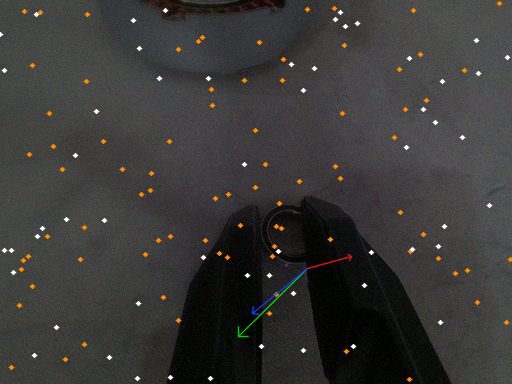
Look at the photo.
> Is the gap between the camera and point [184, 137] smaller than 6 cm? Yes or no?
no
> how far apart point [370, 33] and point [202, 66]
approximately 8.4 cm
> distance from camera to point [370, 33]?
approximately 15.0 cm
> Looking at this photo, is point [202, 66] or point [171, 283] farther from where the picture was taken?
point [202, 66]
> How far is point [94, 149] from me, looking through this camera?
approximately 11.7 cm
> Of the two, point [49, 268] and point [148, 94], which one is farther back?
point [148, 94]
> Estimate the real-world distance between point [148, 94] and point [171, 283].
approximately 7.7 cm
